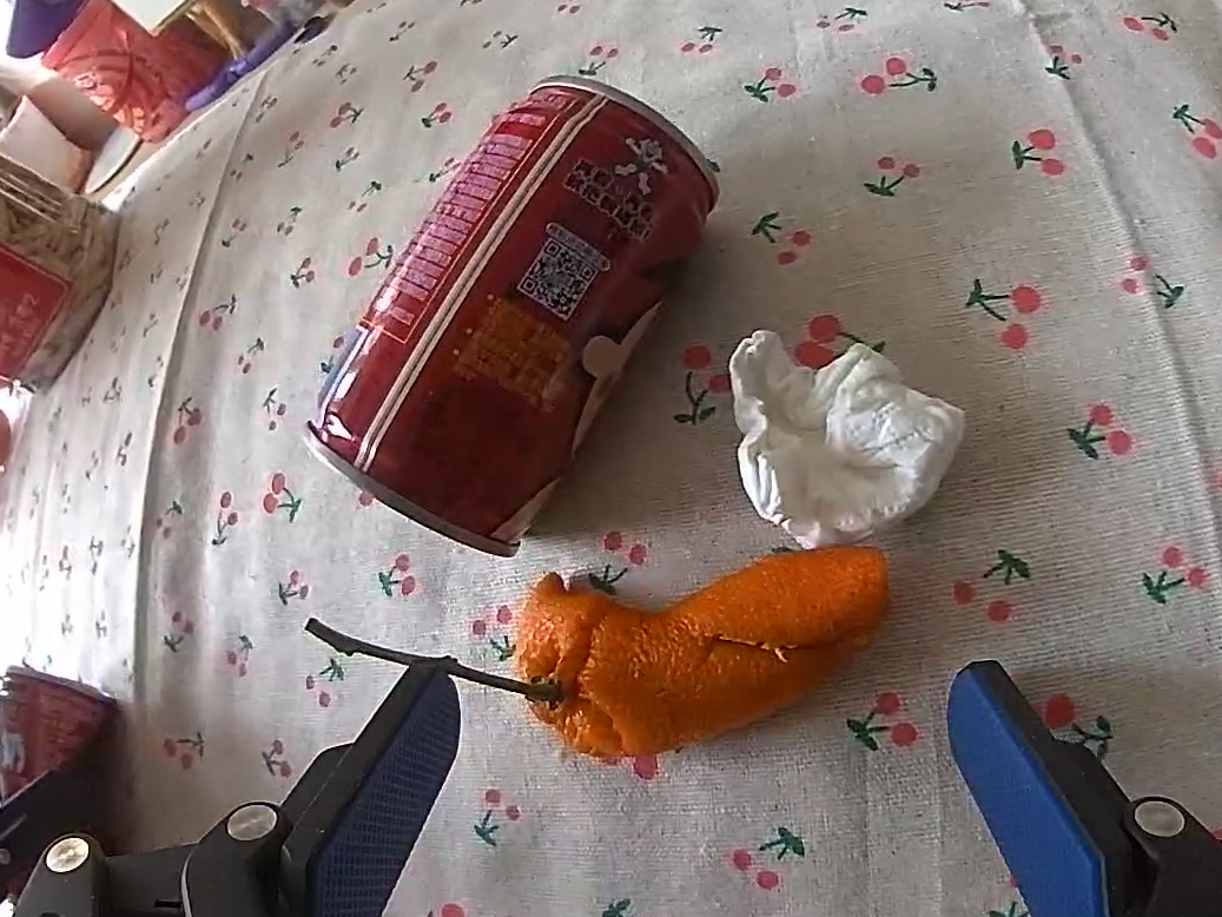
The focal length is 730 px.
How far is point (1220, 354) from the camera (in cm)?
11.8
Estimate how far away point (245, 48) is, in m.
0.944
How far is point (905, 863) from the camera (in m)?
0.114
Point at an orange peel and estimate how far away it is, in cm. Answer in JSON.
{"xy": [702, 653], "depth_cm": 11.7}
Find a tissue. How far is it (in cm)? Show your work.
Location: (844, 435)
Endpoints: (729, 370), (922, 507)
Apparent span = √((922 - 729)² + (507 - 370)²) = 237 px
Physical span ≈ 4.0 cm
Depth = focal length × physical span / apparent span = 730 × 4.0 / 237 = 12.3 cm
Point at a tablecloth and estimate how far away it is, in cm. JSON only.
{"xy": [1115, 146], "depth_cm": 13.5}
